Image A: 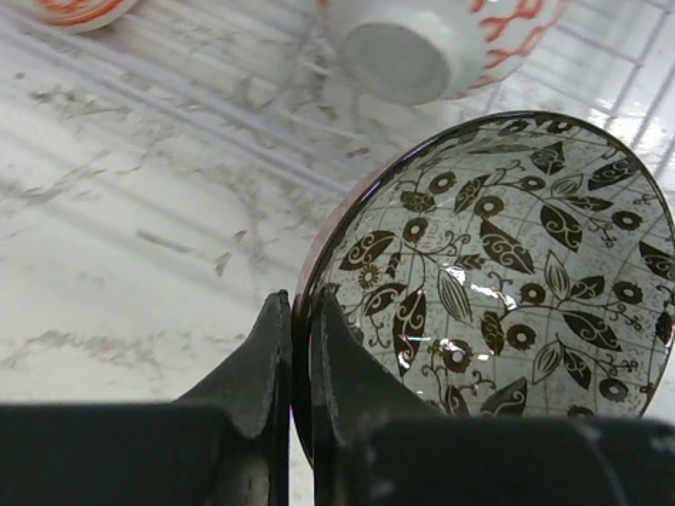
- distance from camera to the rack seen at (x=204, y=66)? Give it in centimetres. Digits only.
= 32.7
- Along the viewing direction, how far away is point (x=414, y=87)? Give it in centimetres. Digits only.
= 23.9
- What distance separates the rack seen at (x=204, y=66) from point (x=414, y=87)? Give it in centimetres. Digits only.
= 14.8
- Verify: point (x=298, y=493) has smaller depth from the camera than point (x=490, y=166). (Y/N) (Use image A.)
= Y.
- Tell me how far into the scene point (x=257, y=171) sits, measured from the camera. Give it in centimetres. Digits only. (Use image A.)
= 33.5
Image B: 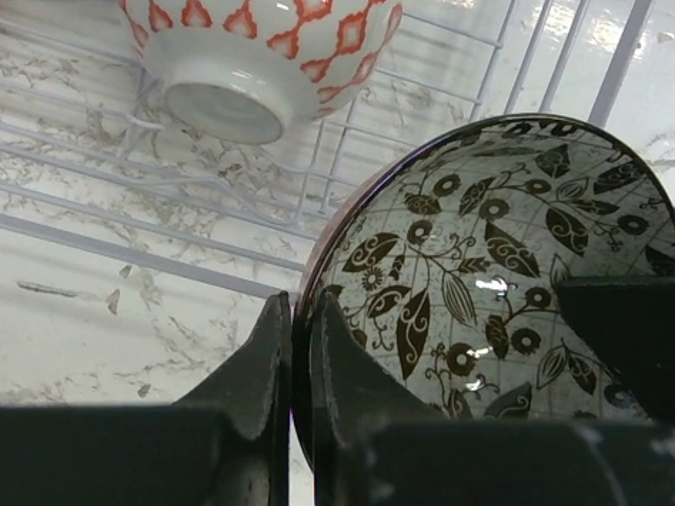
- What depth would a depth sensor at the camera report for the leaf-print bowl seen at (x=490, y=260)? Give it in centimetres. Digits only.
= 19.3
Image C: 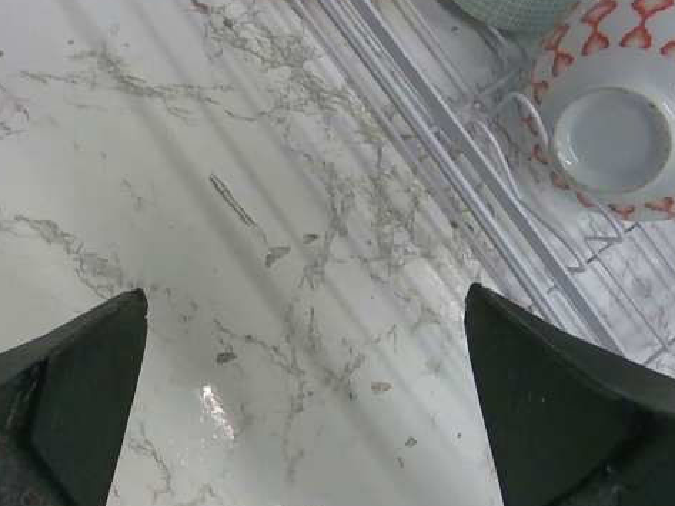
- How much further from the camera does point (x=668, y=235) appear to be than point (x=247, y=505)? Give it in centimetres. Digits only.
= 4.6
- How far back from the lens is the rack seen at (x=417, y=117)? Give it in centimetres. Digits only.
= 29.1
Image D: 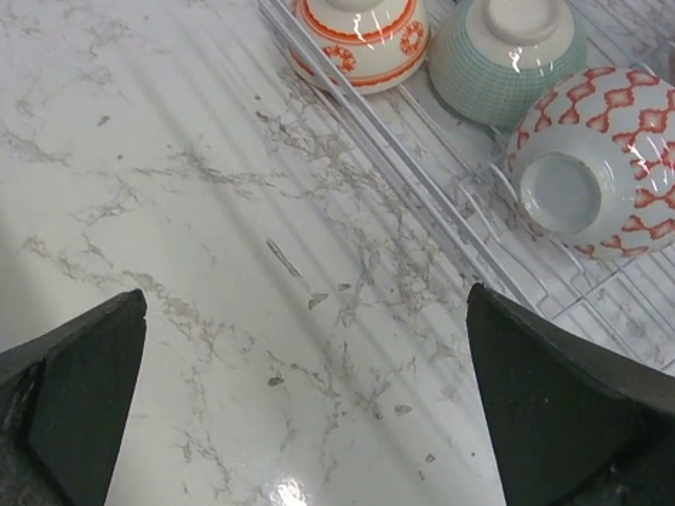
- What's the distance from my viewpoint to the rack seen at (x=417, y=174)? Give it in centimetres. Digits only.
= 39.6
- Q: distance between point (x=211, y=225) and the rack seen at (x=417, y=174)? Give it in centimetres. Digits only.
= 15.4
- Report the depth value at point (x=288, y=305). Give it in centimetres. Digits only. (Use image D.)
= 39.1
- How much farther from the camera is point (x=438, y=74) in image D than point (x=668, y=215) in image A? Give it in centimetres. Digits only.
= 25.2
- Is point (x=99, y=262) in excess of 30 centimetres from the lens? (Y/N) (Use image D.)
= Y.
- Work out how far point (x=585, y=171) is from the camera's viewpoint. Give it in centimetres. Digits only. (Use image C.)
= 24.9
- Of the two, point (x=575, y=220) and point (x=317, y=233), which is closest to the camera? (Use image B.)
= point (x=575, y=220)
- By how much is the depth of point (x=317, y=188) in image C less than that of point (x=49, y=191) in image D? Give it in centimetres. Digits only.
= 10.4
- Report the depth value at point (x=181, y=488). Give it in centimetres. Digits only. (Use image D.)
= 35.8
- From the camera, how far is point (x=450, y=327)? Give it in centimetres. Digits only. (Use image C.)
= 31.8
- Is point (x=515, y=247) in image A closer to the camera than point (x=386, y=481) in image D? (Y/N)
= Y.
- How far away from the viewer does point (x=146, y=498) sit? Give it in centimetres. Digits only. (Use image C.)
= 28.8
